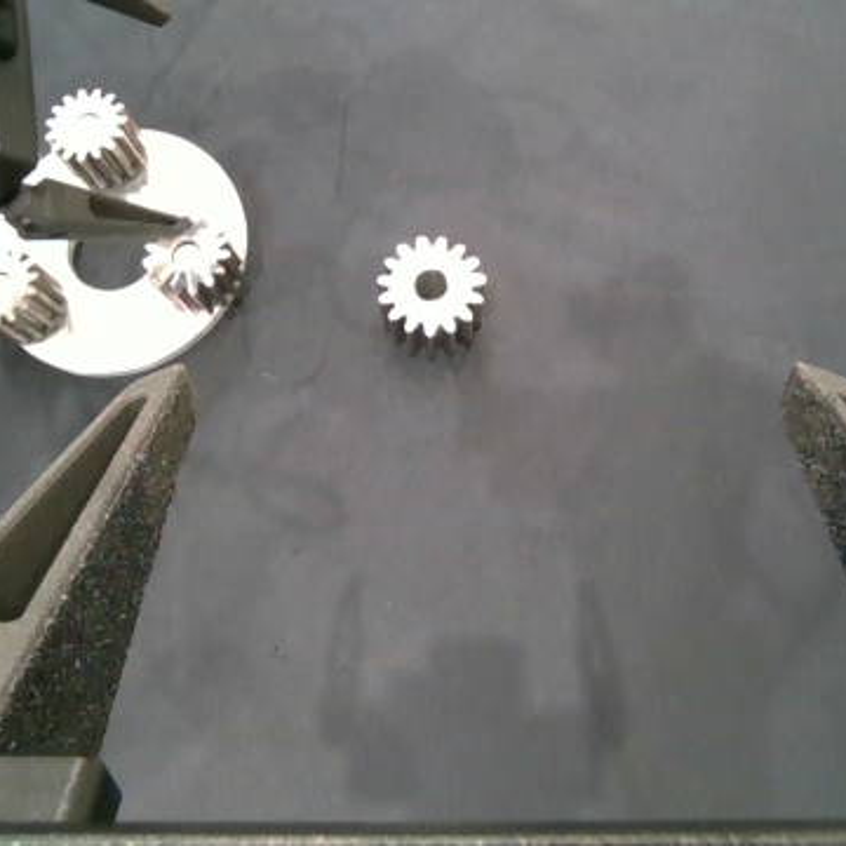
<question>Someone told to hand over the right one of the smaller gear seen at (12, 304) and the small gear seen at (431, 283), as seen in this photo, gives the smaller gear seen at (12, 304). Was that wrong?
a. yes
b. no</question>
<answer>a. yes</answer>
<question>Could the gripper sweep through the whole right half of the photo and hit the white disc?
a. yes
b. no</question>
<answer>b. no</answer>
<question>If someone behind the camera can't find the small gear seen at (431, 283), should I say check to the left or right of the smaller gear seen at (12, 304)?
a. left
b. right</question>
<answer>b. right</answer>
<question>On a centred gripper, which side is a bumper pad against the white disc least needed, right or left?
a. left
b. right</question>
<answer>b. right</answer>
